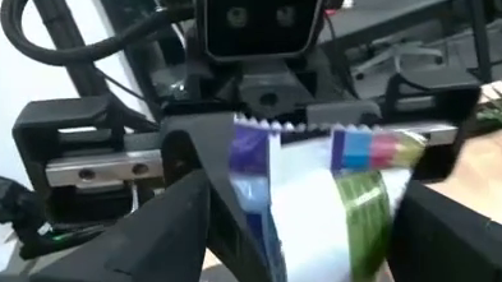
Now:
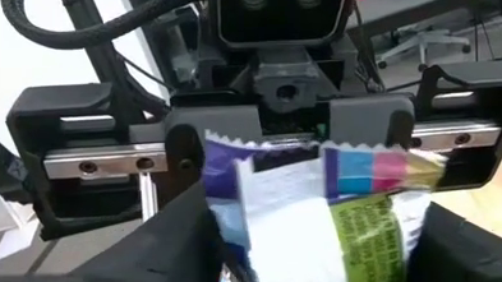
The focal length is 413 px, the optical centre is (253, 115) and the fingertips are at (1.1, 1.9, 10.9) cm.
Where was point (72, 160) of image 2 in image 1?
[72, 168]
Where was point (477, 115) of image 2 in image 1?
[436, 116]
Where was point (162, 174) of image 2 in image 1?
[154, 179]
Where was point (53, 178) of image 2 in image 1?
[53, 185]
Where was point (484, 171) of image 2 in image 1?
[446, 168]
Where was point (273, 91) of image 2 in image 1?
[257, 99]
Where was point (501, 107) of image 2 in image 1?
[456, 109]
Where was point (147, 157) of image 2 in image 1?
[142, 163]
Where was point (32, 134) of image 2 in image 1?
[35, 144]
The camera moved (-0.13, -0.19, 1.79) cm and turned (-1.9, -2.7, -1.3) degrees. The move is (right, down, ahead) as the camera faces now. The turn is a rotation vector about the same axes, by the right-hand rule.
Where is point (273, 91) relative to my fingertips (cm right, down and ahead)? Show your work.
Match in image 1: (257, 99)
Lens distortion: small
Without the rotation = (257, 99) rotated by (1.9, 2.7, 1.3) degrees = (277, 86)
Disparity in y = 86 - 91 = -5 px, too small to triangulate
Depth ~ 14.7 cm
Right of the camera = (x - centre x) * depth / focal length = (273 - 253) * 14.7 / 413 = 0.7 cm
Down from the camera = (y - centre y) * depth / focal length = (91 - 115) * 14.7 / 413 = -0.9 cm
Offset = (right, down, depth) - fingertips = (0.7, -0.9, 14.7) - (1.1, 1.9, 10.9) = (-0.4, -2.8, 3.8) cm
Would closing now pinch that exact spot? no
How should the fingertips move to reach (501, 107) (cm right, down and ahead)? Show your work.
Match in image 1: (456, 109)
Lens distortion: too large to triangulate
Depth ~ 15.4 cm
Right of the camera = (x - centre x) * depth / focal length = (501 - 253) * 15.4 / 413 = 9.2 cm
Down from the camera = (y - centre y) * depth / focal length = (107 - 115) * 15.4 / 413 = -0.3 cm
Offset = (right, down, depth) - fingertips = (9.2, -0.3, 15.4) - (1.1, 1.9, 10.9) = (8.1, -2.2, 4.5) cm
Would closing now pinch that exact spot? no
